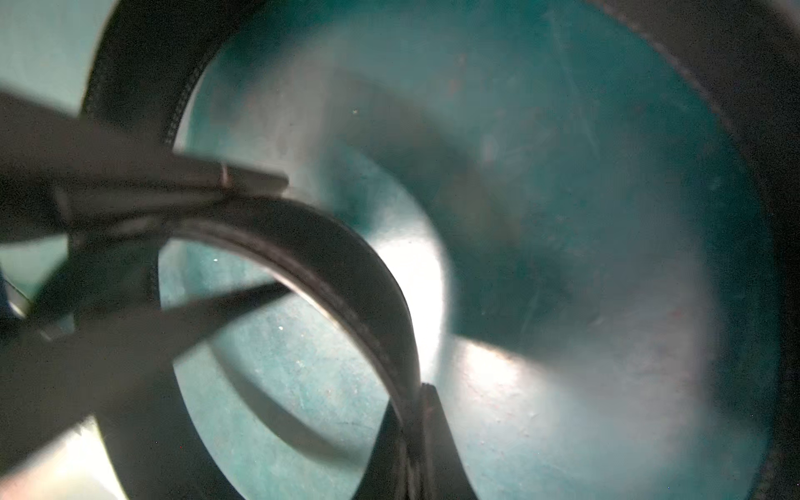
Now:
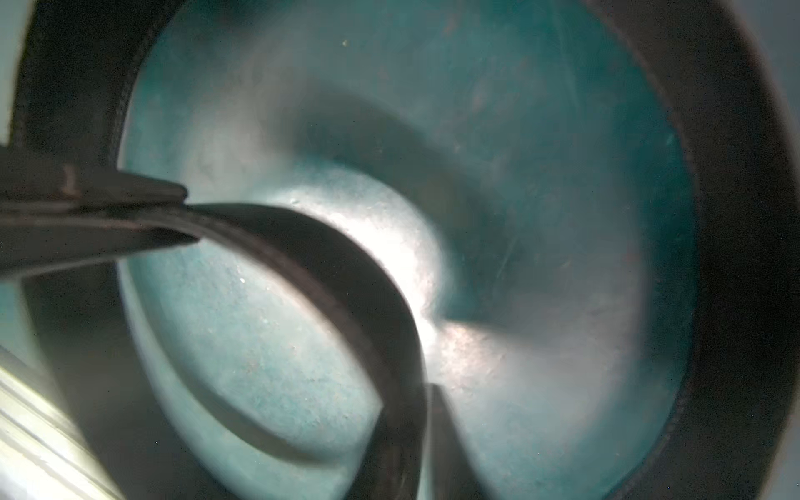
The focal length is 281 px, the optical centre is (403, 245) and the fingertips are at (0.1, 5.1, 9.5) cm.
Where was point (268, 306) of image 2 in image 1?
[303, 352]
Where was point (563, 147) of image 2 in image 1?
[585, 198]
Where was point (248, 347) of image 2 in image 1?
[289, 388]
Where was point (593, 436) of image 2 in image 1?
out of view
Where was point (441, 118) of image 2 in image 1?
[452, 174]
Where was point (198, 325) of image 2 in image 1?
[247, 364]
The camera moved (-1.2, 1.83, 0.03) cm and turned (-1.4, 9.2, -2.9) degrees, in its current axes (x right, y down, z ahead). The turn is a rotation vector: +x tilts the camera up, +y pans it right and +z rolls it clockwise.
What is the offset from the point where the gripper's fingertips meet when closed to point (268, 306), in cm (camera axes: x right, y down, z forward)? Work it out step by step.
In image 1: (303, 352)
Lens distortion: small
Without the rotation = (303, 352) rotated by (1.4, -9.2, 2.9) degrees = (244, 345)
Parallax in y = 345 - 306 = 39 px
Pixels from centre = 345 - 245 = 100 px
Depth = (focal length · move down - pixels from centre · move ahead) / parallax = (281 · 1.83 - 100 · 0.03) / 39 = (514.23 - 3) / 39 = 511.23 / 39 = 13.1 cm
Right of the camera ≈ -6.3 cm
Down from the camera ≈ 2.6 cm
From the fingertips = (right, down, depth) - fingertips = (-6.3, 2.6, 13.1) - (0.1, 5.1, 9.5) = (-6.4, -2.5, 3.6) cm
Is that point where the fingertips would close? no
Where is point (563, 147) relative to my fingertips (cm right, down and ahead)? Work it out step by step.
In image 1: (585, 198)
Lens distortion: small
Without the rotation = (585, 198) rotated by (1.4, -9.2, 2.9) degrees = (529, 203)
Parallax in y = 203 - 147 = 56 px
Pixels from centre = 203 - 245 = -42 px
Depth = (focal length · move down - pixels from centre · move ahead) / parallax = (281 · 1.83 - (-42) · 0.03) / 56 = (514.23 - (-1.26)) / 56 = 515.49 / 56 = 9.2 cm
Right of the camera ≈ 5.2 cm
Down from the camera ≈ -3.0 cm
From the fingertips = (right, down, depth) - fingertips = (5.2, -3.0, 9.2) - (0.1, 5.1, 9.5) = (5.1, -8.1, -0.3) cm
Is that point where the fingertips would close? no
